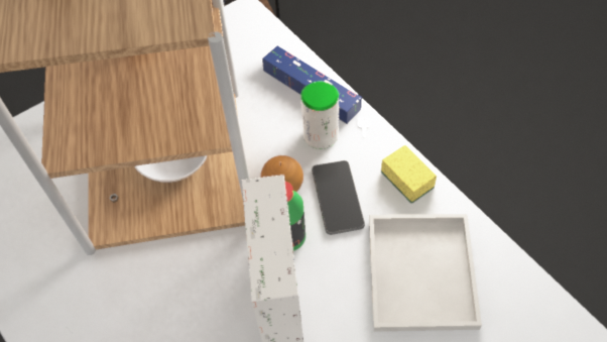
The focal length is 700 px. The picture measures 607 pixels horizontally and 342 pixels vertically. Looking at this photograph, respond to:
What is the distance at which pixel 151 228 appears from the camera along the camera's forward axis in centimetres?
120.3

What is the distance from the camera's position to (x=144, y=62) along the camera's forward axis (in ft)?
3.660

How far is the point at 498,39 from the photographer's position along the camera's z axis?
2392mm

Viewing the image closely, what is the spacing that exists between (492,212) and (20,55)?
1.497 metres

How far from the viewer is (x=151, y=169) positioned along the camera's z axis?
4.130ft

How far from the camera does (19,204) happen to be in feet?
4.121

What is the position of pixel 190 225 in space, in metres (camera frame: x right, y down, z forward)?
(-0.192, 0.093, 1.203)

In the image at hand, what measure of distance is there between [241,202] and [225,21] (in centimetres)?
31.1

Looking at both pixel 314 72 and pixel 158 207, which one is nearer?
pixel 158 207

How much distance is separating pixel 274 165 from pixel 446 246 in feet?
1.062

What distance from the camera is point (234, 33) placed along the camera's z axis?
1.467 metres

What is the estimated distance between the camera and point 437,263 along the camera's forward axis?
3.788 ft

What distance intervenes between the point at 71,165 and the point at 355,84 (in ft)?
4.631

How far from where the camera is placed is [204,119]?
1.049 m

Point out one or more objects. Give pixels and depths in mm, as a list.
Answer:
- box (306, 74): 1349 mm
- can (320, 114): 1206 mm
- sponge (408, 174): 1213 mm

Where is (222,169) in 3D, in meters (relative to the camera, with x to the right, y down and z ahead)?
(-0.144, -0.002, 1.264)
